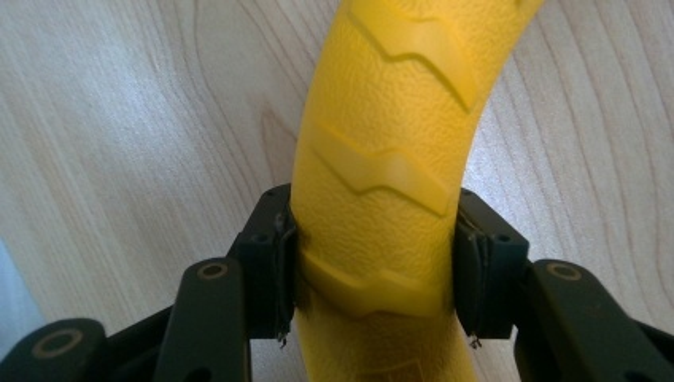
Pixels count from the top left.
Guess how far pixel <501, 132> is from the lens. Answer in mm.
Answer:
107 mm from the camera.
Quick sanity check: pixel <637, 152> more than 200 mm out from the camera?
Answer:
no
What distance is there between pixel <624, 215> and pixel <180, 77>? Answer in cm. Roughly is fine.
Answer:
I'd say 15 cm.
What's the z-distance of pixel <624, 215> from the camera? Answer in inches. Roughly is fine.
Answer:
Somewhere near 4 in.
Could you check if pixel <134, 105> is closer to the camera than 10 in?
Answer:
yes
